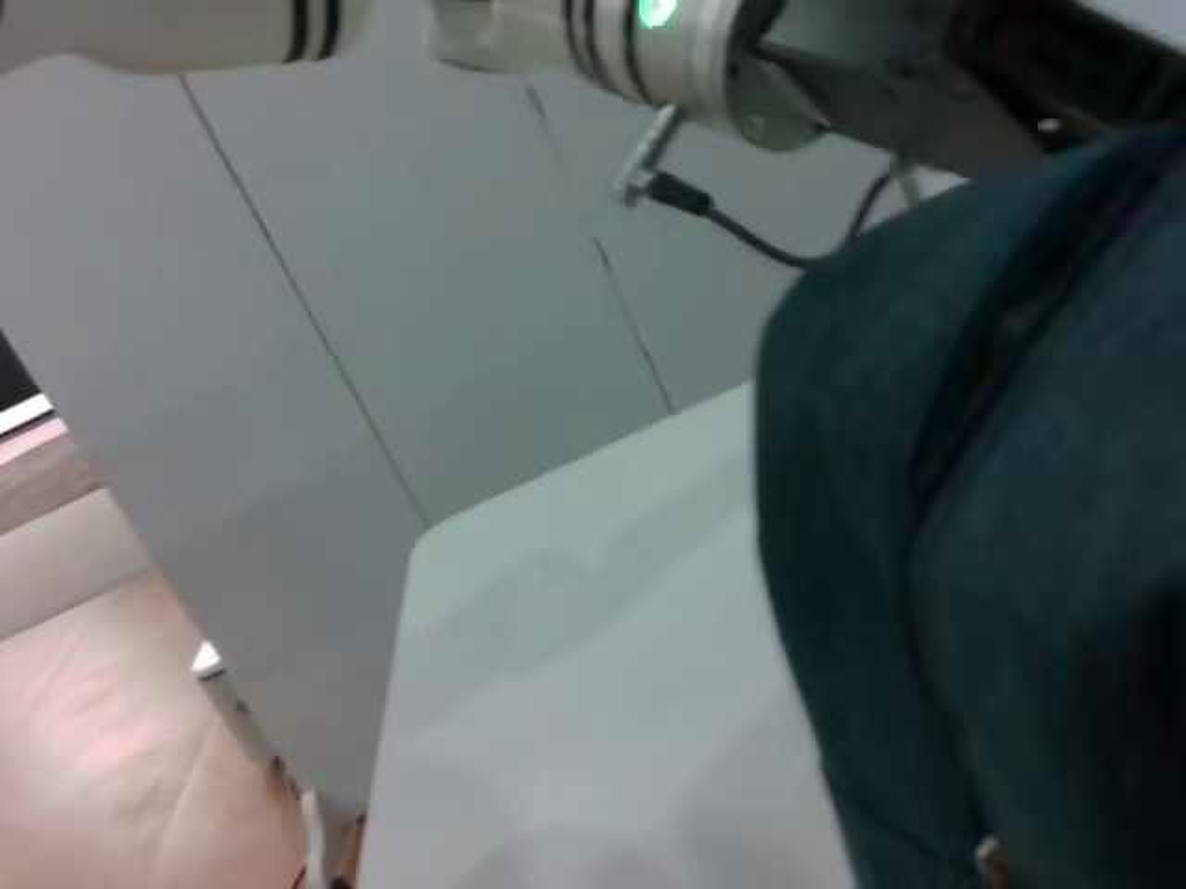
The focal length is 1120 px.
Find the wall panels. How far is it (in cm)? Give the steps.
Position in the image: (371, 334)
Edges: (310, 305), (558, 181)
Size in the image = √((558 - 310)² + (305 - 181)²) = 277 px
True size ≈ 31.7 cm
Distance from the camera = focal length × true size / size in the image = 1120 × 31.7 / 277 = 128.2 cm
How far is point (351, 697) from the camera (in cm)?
156.9
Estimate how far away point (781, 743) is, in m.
0.371
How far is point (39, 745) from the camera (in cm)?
274.3
